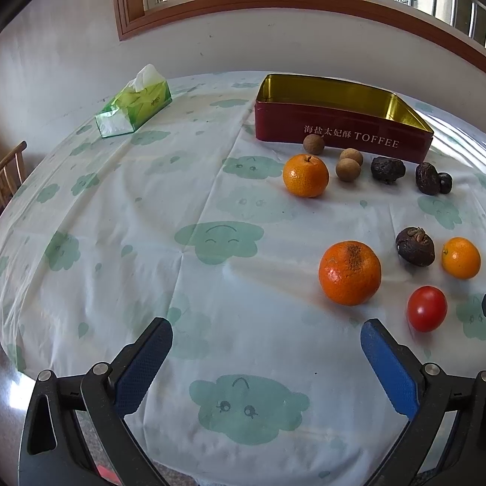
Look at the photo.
- Can you estimate how wide the small tangerine at (305, 175) actually is?
- 0.041 meters
- What's nearer the camera in this picture, the cloud-print cloth or the red TOFFEE tin?
- The cloud-print cloth
- Depth reading at the red tomato?
- 0.118 meters
- what depth is the dark wrinkled fruit at
- 0.151 meters
